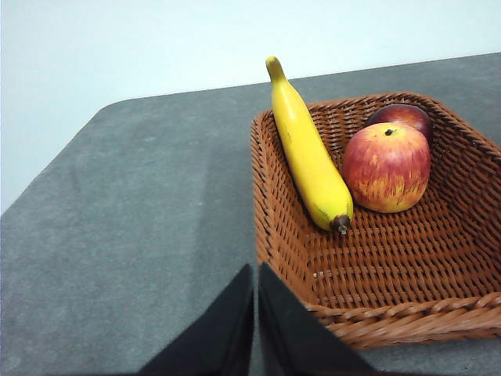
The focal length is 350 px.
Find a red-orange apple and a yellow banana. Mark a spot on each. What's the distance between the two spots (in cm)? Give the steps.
Red-orange apple: at (387, 166), depth ≈ 27.7 cm
Yellow banana: at (309, 153), depth ≈ 32.2 cm
Offset in the image plane ≈ 5.5 cm
Depth offset = 32.2 - 27.7 = 4.5 cm
Distance = √(offset in the image plane² + depth offset²) = √(5.5² + 4.5²) = 7.1 cm
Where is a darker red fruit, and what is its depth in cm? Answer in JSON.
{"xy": [401, 115], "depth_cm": 32.8}
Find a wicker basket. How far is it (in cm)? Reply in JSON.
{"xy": [375, 266], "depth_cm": 26.4}
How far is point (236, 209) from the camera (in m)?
0.356
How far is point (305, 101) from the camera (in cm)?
59.5
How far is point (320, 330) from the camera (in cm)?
7.9
